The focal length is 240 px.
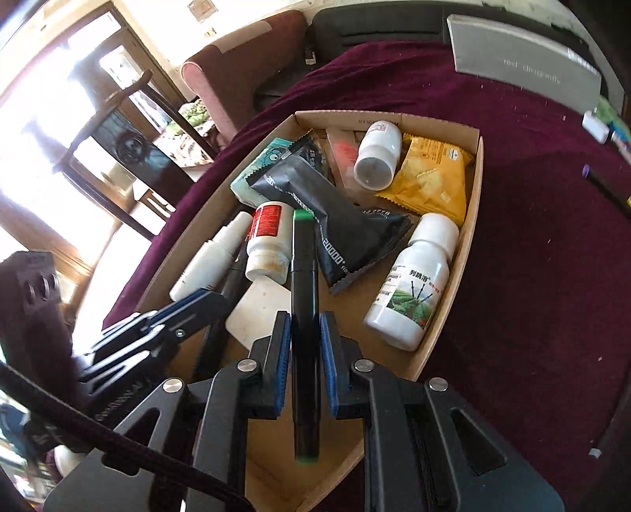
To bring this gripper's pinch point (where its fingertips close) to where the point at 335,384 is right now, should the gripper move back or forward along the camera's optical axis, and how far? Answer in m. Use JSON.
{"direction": "back", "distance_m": 0.057}

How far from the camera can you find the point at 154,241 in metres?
0.27

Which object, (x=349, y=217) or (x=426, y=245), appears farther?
(x=349, y=217)

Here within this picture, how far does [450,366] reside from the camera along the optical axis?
4.47 inches

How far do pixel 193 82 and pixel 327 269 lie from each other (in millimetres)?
1304

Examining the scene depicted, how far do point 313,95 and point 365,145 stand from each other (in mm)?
205

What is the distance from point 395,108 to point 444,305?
0.26 meters

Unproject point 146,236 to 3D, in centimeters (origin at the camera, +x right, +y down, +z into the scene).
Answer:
(-48.7, -7.1, 64.7)

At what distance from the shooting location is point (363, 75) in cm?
29.4

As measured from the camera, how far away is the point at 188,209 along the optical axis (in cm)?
27.1

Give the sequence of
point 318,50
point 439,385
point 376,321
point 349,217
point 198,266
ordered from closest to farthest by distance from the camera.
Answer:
1. point 439,385
2. point 376,321
3. point 349,217
4. point 198,266
5. point 318,50

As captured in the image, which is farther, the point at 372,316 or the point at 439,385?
the point at 372,316

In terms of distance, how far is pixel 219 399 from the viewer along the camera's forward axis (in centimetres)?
6.1

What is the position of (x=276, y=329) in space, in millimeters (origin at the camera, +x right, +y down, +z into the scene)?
(-11, 30, 101)

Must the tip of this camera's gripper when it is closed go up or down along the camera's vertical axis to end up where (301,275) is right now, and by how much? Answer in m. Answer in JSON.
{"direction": "up", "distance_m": 0.028}

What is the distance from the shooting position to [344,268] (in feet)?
0.47

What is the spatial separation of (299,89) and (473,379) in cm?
44.4

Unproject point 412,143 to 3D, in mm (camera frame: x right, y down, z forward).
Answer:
(87, -91, 164)

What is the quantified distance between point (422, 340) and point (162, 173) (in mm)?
797

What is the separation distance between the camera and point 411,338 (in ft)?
0.35

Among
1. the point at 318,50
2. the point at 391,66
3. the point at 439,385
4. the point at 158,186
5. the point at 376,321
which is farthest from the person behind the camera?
the point at 318,50

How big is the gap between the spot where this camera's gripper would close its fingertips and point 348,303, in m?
0.04

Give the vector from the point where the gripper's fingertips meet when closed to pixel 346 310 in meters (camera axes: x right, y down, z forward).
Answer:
(0.026, -0.004, 0.021)

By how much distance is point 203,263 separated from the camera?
18.5 cm

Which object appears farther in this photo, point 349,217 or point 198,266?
point 198,266

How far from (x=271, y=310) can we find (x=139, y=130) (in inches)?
30.43

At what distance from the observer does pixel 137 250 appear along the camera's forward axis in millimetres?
1747
